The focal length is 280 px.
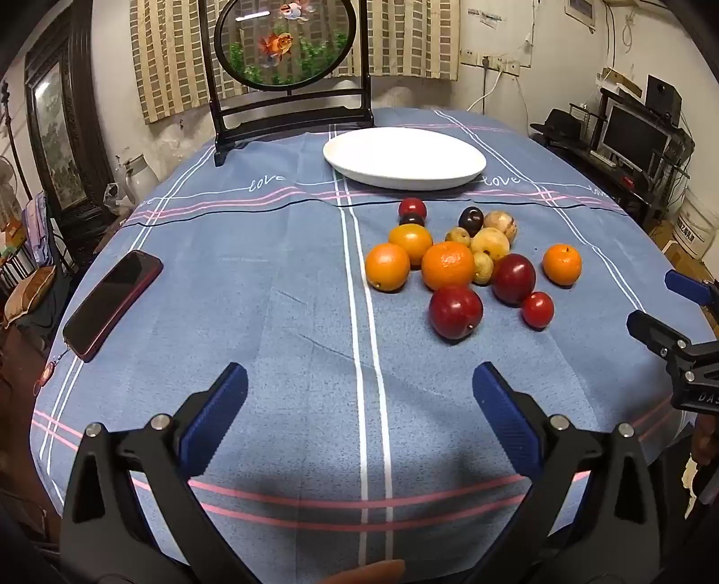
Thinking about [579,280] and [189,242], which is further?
[189,242]

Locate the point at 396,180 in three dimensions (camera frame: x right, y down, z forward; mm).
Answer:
(45, -125, 314)

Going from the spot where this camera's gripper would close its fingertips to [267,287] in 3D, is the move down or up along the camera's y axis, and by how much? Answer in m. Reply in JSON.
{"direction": "up", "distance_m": 0.032}

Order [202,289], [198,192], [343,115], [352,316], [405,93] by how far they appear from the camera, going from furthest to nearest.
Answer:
1. [405,93]
2. [343,115]
3. [198,192]
4. [202,289]
5. [352,316]

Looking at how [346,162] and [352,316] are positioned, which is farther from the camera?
[346,162]

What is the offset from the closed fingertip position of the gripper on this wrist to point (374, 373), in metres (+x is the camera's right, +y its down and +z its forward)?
(0.010, 0.024, 0.047)

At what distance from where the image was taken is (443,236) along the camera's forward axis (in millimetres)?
282

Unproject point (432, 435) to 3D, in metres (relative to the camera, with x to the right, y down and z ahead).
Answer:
(0.042, 0.087, 0.138)

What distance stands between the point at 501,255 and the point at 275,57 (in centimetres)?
58.0

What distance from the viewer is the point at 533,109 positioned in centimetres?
104.1

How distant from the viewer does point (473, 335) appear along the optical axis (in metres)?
0.197

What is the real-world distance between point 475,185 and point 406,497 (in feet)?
1.277

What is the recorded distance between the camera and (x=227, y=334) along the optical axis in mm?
204

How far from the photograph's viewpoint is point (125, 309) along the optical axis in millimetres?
222

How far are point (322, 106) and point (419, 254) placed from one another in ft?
3.767

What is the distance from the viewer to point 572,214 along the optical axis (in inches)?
12.29

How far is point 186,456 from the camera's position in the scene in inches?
2.15

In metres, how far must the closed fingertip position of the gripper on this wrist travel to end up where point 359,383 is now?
0.046

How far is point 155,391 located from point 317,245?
208 millimetres

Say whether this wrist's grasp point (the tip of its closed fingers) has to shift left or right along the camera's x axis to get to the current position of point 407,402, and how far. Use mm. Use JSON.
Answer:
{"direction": "right", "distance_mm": 30}

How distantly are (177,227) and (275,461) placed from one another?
0.336 m

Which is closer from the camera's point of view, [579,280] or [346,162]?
[579,280]

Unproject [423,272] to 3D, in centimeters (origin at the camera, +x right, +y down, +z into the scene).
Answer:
(5.2, -1.1, 22.1)

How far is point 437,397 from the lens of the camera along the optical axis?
16.3 centimetres

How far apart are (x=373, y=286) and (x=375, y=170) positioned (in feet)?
0.784

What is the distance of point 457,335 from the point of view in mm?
183

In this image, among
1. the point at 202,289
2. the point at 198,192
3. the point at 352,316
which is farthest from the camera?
the point at 198,192
